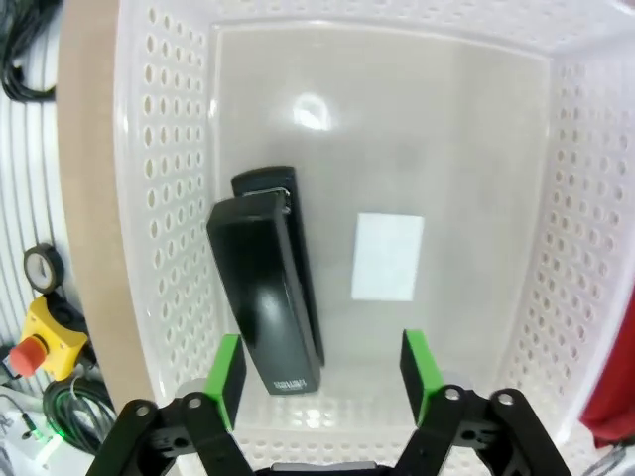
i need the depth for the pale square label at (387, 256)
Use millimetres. 195 mm
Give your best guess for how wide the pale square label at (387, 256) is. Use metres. 0.036 m
